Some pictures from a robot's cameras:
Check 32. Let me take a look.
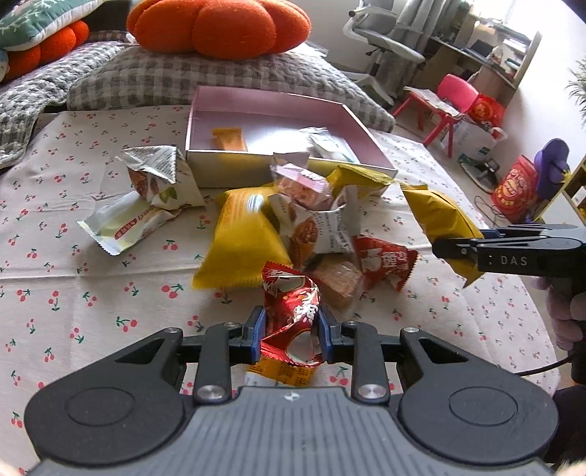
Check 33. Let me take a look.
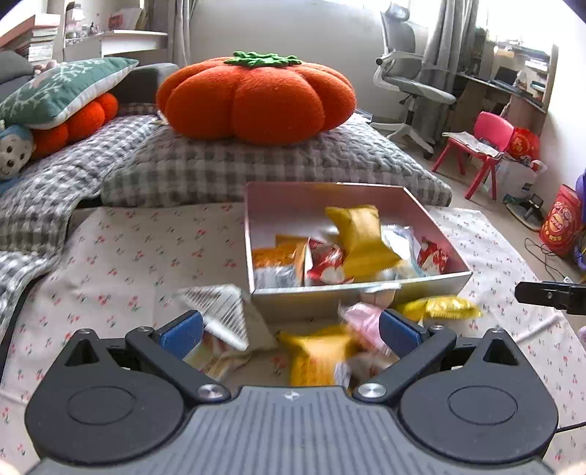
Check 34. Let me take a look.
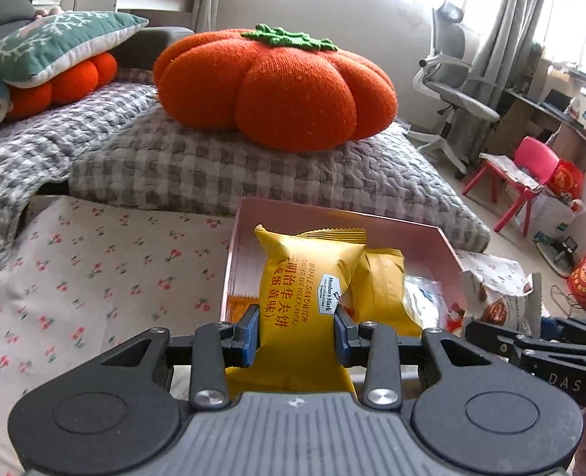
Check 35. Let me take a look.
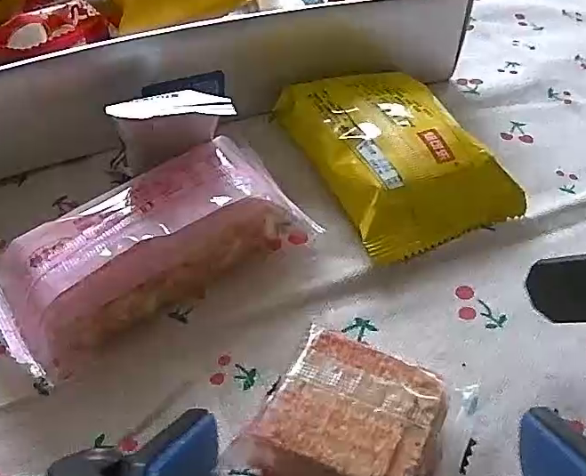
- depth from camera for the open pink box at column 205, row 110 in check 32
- That's 373 mm.
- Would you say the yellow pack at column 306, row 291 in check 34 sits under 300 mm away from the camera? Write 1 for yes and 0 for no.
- 1
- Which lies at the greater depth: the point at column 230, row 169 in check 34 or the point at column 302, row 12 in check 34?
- I'd go with the point at column 302, row 12 in check 34.
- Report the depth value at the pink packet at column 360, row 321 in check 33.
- Close to 184 mm.
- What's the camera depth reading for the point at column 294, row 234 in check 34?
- The point at column 294, row 234 in check 34 sits about 331 mm away.
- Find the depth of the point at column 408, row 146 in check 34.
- It's 513 mm away.
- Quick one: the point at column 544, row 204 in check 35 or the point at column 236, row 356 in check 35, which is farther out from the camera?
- It would be the point at column 544, row 204 in check 35.
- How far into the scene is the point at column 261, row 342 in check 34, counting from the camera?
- Close to 129 mm.
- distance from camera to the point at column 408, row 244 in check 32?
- Looks like 304 mm.
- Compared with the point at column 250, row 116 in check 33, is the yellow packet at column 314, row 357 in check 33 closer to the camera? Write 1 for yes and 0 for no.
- 1
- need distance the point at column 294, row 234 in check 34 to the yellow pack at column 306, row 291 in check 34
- About 192 mm apart.
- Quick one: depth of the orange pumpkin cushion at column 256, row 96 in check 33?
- The camera is 334 mm from the orange pumpkin cushion at column 256, row 96 in check 33.
